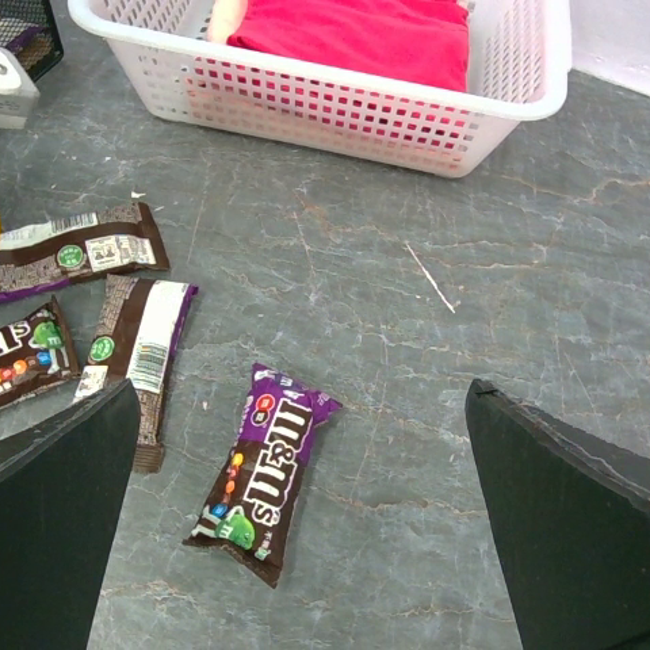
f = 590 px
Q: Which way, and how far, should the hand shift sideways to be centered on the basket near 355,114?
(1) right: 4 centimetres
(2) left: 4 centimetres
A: (1) right: 4 centimetres
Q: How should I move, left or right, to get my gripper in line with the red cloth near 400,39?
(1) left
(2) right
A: (2) right
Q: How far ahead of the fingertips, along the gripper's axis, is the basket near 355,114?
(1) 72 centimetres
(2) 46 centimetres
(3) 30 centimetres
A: (3) 30 centimetres
